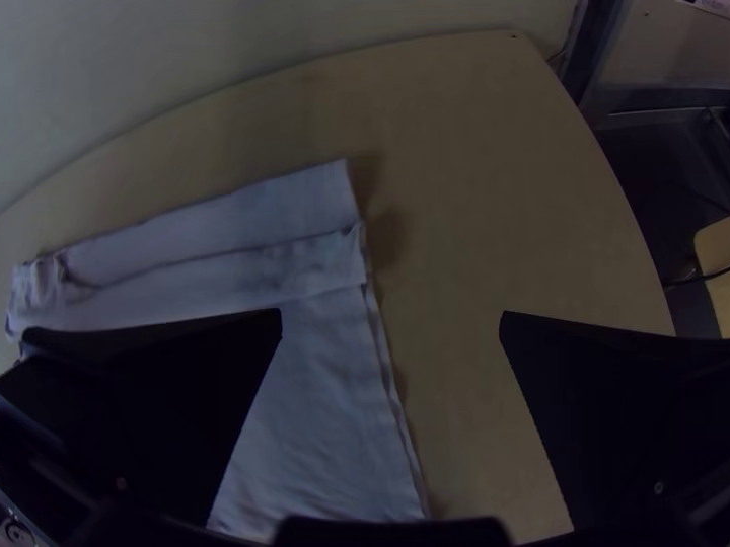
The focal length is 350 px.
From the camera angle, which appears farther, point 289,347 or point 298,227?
point 298,227

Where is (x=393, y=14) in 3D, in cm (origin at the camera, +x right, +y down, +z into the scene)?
(3.2, -33.6, 36.2)

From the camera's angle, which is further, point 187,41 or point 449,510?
point 187,41

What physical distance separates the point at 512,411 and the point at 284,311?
21.6 centimetres

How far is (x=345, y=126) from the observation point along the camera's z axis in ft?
1.181

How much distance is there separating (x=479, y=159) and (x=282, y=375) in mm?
280

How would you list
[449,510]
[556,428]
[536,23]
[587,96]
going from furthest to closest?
1. [587,96]
2. [536,23]
3. [449,510]
4. [556,428]

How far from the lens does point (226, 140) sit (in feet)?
1.254

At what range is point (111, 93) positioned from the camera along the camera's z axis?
37.9cm

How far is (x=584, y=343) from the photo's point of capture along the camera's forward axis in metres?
0.061

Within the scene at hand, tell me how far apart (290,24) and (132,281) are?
0.371 m

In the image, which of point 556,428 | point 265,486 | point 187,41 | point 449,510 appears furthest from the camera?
point 187,41

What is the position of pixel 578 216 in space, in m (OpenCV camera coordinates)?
(0.209, -0.052, 0.293)

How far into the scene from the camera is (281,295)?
309 millimetres

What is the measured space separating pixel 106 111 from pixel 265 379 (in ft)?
1.629

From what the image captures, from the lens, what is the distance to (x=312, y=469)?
0.876ft

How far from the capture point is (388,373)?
0.927ft

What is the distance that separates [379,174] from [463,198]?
0.086 m

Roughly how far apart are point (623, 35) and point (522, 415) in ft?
2.006

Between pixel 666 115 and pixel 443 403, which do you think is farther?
pixel 666 115

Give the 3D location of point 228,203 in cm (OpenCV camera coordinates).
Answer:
(-14.5, -7.1, 34.3)

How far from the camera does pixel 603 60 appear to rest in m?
0.424

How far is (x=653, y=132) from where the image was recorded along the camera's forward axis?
3.983 feet
